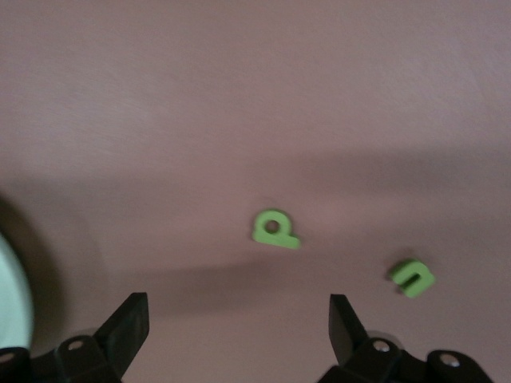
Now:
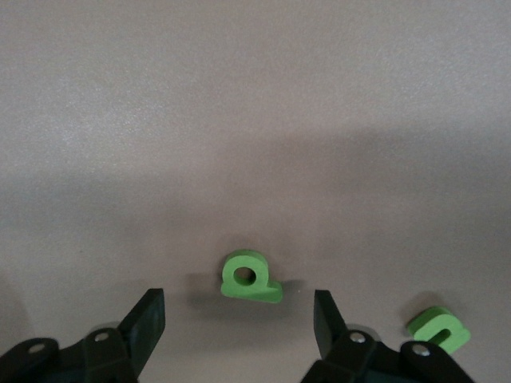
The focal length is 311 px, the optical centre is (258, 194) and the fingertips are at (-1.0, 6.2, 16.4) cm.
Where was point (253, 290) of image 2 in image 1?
[278, 238]
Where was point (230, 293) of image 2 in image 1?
[259, 239]
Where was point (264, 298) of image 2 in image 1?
[286, 244]
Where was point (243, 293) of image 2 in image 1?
[270, 239]
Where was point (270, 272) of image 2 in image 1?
[292, 226]
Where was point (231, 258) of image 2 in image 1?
[262, 213]
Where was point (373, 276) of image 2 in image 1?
[366, 233]
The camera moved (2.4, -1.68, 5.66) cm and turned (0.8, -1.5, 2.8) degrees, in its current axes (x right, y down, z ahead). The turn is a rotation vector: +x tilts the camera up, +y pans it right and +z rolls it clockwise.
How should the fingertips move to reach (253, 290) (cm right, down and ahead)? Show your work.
In image 1: (278, 238)
Lens distortion: small
Corrected for the turn = (278, 238) rotated by (-0.8, 1.5, -2.8) degrees = (288, 241)
Parallax in y = 241 - 290 = -49 px
Pixels from centre = 241 - 194 = 47 px
Depth = (focal length * move down - pixels from centre * move ahead) / parallax = (311 * (-1.68) - 47 * 5.66) / (-49) = (-522.48 - 266.02) / (-49) = -788.5 / (-49) = 16.1 cm
Right of the camera = (x - centre x) * depth / focal length = (253 - 258) * 16.1 / 311 = -0.3 cm
Down from the camera = (y - centre y) * depth / focal length = (290 - 194) * 16.1 / 311 = 5.0 cm
Offset = (right, down, depth) - fingertips = (-0.3, 5.0, 16.1) - (-1.0, 6.2, 16.4) = (0.7, -1.2, -0.3) cm
Between the fingers? maybe
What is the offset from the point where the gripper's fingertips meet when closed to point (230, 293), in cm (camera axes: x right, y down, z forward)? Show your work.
In image 1: (259, 239)
Lens distortion: small
Corrected for the turn = (259, 239) rotated by (-0.8, 1.5, -2.8) degrees = (269, 243)
Parallax in y = 243 - 293 = -50 px
Pixels from centre = 243 - 194 = 49 px
Depth = (focal length * move down - pixels from centre * move ahead) / parallax = (311 * (-1.68) - 49 * 5.66) / (-50) = (-522.48 - 277.34) / (-50) = -799.82 / (-50) = 16.0 cm
Right of the camera = (x - centre x) * depth / focal length = (230 - 258) * 16.0 / 311 = -1.4 cm
Down from the camera = (y - centre y) * depth / focal length = (293 - 194) * 16.0 / 311 = 5.1 cm
Offset = (right, down, depth) - fingertips = (-1.4, 5.1, 16.0) - (-1.0, 6.2, 16.4) = (-0.4, -1.1, -0.4) cm
Between the fingers? maybe
